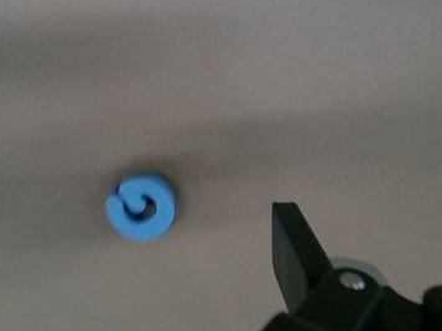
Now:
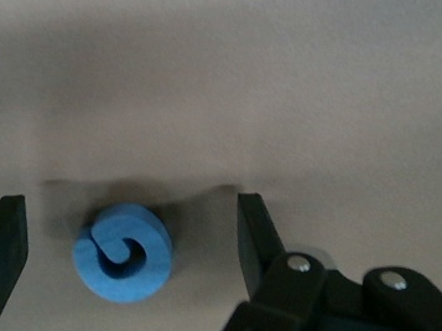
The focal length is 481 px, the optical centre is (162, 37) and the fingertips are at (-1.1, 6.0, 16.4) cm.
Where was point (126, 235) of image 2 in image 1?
[142, 193]
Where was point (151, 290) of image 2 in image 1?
[160, 231]
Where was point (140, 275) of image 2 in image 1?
[153, 221]
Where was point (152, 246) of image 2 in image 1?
[162, 201]
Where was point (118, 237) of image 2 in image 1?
[136, 194]
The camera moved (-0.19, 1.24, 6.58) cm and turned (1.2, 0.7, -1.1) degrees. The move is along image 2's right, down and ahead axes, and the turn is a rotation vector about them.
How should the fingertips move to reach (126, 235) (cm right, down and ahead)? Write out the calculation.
In image 1: (142, 193)
Lens distortion: small
With the camera's turn undone = (142, 193) rotated by (-1.2, -0.7, 1.1) degrees = (133, 204)
Parallax in y = 204 - 235 = -31 px
Pixels from centre = 204 - 37 = 167 px
Depth = (focal length * move down - pixels from centre * move ahead) / parallax = (481 * 1.24 - 167 * 6.58) / (-31) = (596.44 - 1098.86) / (-31) = -502.42 / (-31) = 16.2 cm
Right of the camera = (x - centre x) * depth / focal length = (126 - 162) * 16.2 / 481 = -1.2 cm
Down from the camera = (y - centre y) * depth / focal length = (235 - 37) * 16.2 / 481 = 6.7 cm
From the fingertips = (right, down, depth) - fingertips = (-1.2, 6.7, 16.2) - (-1.1, 6.0, 16.4) = (-0.1, 0.7, -0.2) cm
Between the fingers? yes
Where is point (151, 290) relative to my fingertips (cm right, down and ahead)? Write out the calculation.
In image 1: (160, 231)
Lens distortion: small
With the camera's turn undone = (160, 231) rotated by (-1.2, -0.7, 1.1) degrees = (150, 243)
Parallax in y = 243 - 290 = -47 px
Pixels from centre = 243 - 37 = 206 px
Depth = (focal length * move down - pixels from centre * move ahead) / parallax = (481 * 1.24 - 206 * 6.58) / (-47) = (596.44 - 1355.48) / (-47) = -759.04 / (-47) = 16.1 cm
Right of the camera = (x - centre x) * depth / focal length = (151 - 162) * 16.1 / 481 = -0.4 cm
Down from the camera = (y - centre y) * depth / focal length = (290 - 37) * 16.1 / 481 = 8.5 cm
From the fingertips = (right, down, depth) - fingertips = (-0.4, 8.5, 16.1) - (-1.1, 6.0, 16.4) = (0.7, 2.5, -0.3) cm
Between the fingers? no
